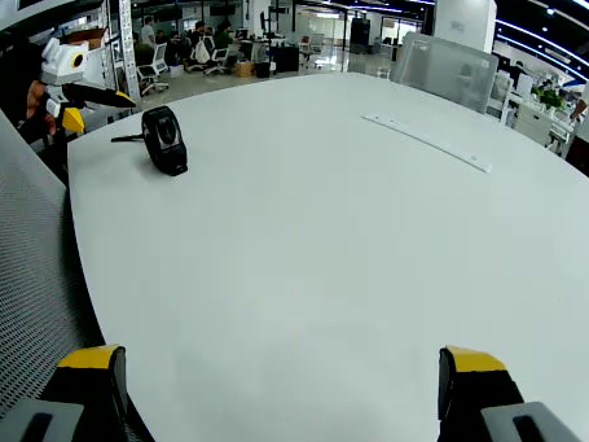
the surface at (458, 275) observed depth: 9.3 inches.
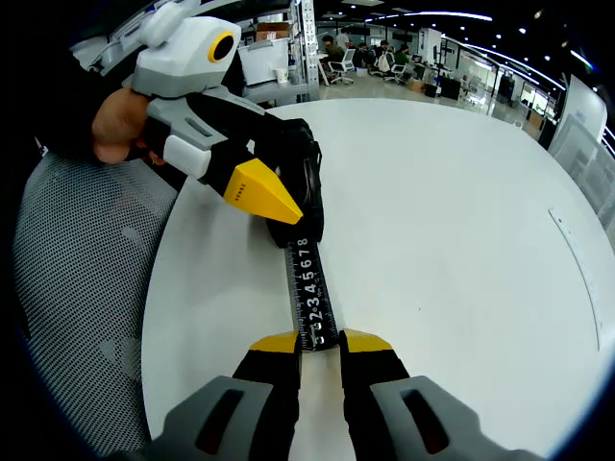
the blade at (309, 288) observed depth: 5.2 inches.
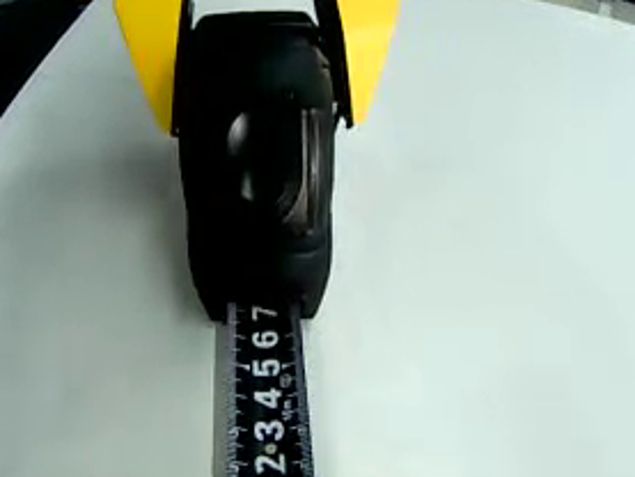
the case at (260, 175) observed depth: 5.2 inches.
